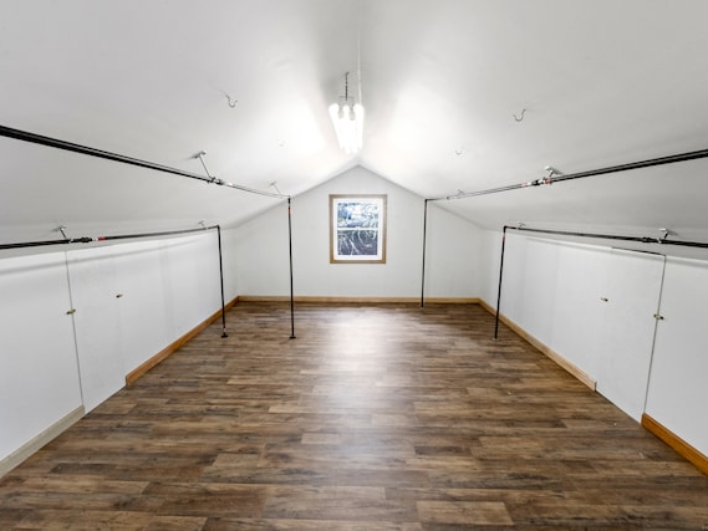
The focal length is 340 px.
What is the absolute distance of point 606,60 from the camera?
115cm

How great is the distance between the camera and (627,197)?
204 cm

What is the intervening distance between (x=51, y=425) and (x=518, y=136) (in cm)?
369

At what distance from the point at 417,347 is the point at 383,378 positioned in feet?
3.08

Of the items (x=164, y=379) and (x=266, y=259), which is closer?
(x=164, y=379)

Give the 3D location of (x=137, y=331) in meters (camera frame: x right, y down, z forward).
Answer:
(-2.18, 0.66, 3.33)

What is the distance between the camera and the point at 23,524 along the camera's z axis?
1.75m

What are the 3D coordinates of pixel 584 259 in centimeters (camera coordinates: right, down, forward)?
(225, -6, 336)

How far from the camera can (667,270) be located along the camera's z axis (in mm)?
2472

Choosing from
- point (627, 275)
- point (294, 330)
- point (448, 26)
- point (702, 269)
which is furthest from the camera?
point (294, 330)

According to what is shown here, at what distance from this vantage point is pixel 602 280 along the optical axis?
3119mm

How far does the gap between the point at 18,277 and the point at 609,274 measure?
4.53m

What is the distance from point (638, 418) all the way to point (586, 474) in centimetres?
93

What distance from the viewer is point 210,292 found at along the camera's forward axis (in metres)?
5.10

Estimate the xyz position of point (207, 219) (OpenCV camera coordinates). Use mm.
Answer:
(-1828, -570, 4144)

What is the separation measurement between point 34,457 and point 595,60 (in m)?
3.71

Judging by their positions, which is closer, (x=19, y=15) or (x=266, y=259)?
(x=19, y=15)

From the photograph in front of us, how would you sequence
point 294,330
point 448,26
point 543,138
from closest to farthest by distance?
point 448,26, point 543,138, point 294,330

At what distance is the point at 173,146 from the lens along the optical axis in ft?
6.15

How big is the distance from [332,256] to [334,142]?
2965 mm

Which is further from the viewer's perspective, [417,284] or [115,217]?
[417,284]

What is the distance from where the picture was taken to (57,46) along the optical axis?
0.92 metres

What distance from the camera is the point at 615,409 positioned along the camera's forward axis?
2.85 m
